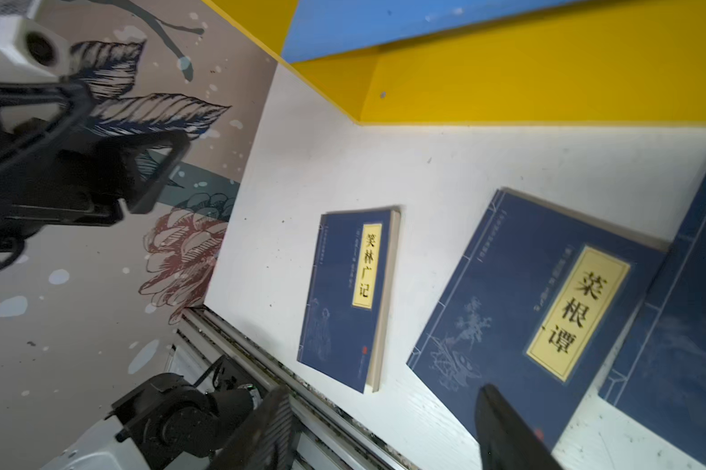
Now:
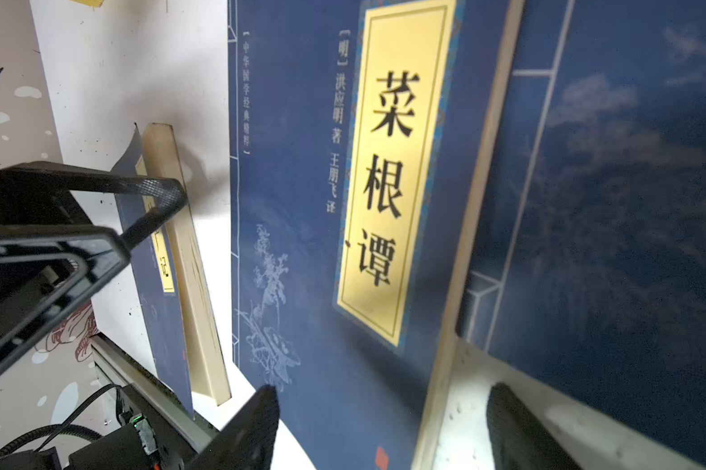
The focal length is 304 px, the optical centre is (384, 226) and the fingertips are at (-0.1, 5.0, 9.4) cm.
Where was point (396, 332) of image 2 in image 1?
[565, 377]
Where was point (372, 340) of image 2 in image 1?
[548, 376]
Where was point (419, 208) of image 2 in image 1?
[593, 328]
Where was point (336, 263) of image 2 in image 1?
[531, 334]
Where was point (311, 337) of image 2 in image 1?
[496, 365]
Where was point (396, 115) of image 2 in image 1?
[590, 289]
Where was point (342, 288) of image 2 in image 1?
[532, 346]
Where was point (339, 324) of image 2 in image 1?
[523, 363]
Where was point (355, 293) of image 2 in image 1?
[541, 351]
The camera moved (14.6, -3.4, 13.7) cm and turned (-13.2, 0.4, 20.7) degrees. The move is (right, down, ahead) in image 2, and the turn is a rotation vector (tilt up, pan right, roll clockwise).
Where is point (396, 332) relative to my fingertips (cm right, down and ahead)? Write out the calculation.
In image 1: (565, 377)
Lens distortion: small
Without the rotation = (565, 377) rotated by (13.2, -0.4, -20.7) degrees = (579, 232)
Parallax in x = 579 - 396 = 183 px
Pixels from centre = 579 - 384 = 195 px
Depth = (focal length · move right - pixels from centre · move ahead) / parallax = (304 · 14.6 - 195 · 13.7) / 183 = (4438.4 - 2671.5) / 183 = 1766.9 / 183 = 9.7 cm
Right of the camera ≈ 0.4 cm
Down from the camera ≈ 3.2 cm
Offset = (right, down, depth) - fingertips = (0.4, 3.2, 9.7) - (-0.1, 5.0, 9.4) = (0.5, -1.8, 0.3) cm
Would closing now pinch that exact spot? maybe
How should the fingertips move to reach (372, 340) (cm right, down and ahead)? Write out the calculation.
In image 1: (548, 376)
Lens distortion: small
Without the rotation = (548, 376) rotated by (13.2, -0.4, -20.7) degrees = (563, 237)
Parallax in x = 563 - 372 = 191 px
Pixels from centre = 563 - 384 = 179 px
Depth = (focal length · move right - pixels from centre · move ahead) / parallax = (304 · 14.6 - 179 · 13.7) / 191 = (4438.4 - 2452.3) / 191 = 1986.1 / 191 = 10.4 cm
Right of the camera ≈ -0.4 cm
Down from the camera ≈ 3.7 cm
Offset = (right, down, depth) - fingertips = (-0.4, 3.7, 10.4) - (-0.1, 5.0, 9.4) = (-0.3, -1.3, 1.0) cm
Would closing now pinch that exact spot? maybe
